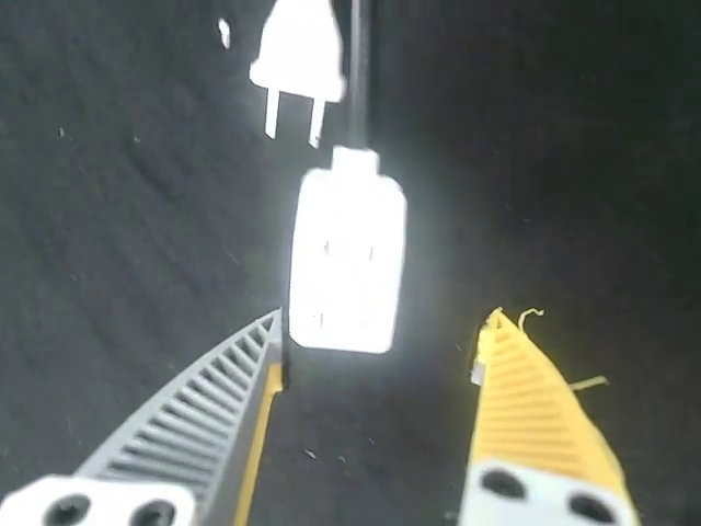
the loose plug located at (298, 53) range from camera: 12.1 centimetres
the spot at (347, 186) camera depth: 13.1 centimetres
measured depth of the white outlet socket located at (345, 264): 13.3 centimetres
camera-to-spot at (156, 45) distance: 13.6 centimetres
farther from lens, the spot at (526, 375) or the spot at (406, 135): the spot at (406, 135)
the black table located at (133, 218) depth from viewpoint: 15.4 centimetres
nearer of the spot at (620, 126) and the spot at (56, 298): the spot at (620, 126)
the spot at (46, 47) depth: 13.8 centimetres
